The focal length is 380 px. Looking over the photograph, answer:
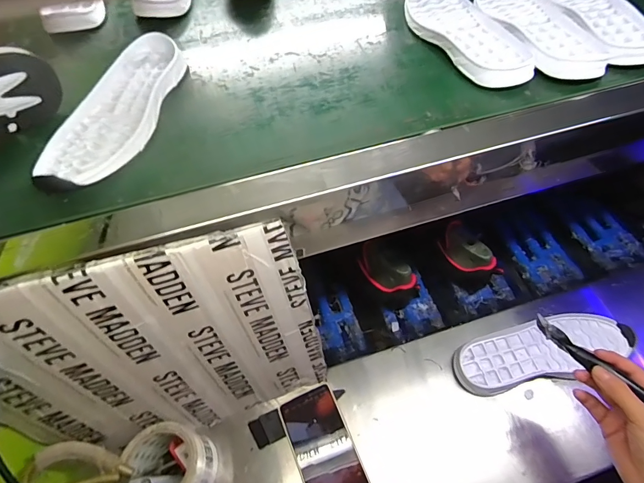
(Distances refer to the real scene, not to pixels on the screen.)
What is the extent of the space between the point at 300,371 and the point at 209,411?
13.8 centimetres

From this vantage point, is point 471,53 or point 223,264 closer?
point 223,264

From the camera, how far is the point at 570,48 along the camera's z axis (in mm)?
433

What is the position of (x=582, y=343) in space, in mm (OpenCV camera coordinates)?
(403, 158, 559)

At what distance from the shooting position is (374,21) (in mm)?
533

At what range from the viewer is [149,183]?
39.2 cm

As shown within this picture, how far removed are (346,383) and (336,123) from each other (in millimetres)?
380

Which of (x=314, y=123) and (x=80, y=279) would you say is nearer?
(x=80, y=279)

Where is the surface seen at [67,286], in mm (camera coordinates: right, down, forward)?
(-209, 38, 338)

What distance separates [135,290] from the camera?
0.360 metres

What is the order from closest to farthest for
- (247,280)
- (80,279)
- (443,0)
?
(80,279) < (247,280) < (443,0)

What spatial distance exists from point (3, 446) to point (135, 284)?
26.4cm

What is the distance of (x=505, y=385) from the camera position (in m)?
0.532

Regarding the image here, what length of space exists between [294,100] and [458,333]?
42.8 centimetres

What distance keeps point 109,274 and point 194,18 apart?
0.439m

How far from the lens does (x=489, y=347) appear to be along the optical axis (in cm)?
57.3

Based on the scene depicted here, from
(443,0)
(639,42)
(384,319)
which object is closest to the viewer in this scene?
(639,42)

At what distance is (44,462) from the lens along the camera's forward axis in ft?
1.466

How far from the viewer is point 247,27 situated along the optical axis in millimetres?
563

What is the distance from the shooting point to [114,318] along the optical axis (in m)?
0.376

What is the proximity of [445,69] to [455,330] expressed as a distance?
0.389 m

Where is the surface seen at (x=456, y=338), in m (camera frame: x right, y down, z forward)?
(0.215, 0.155, 0.595)
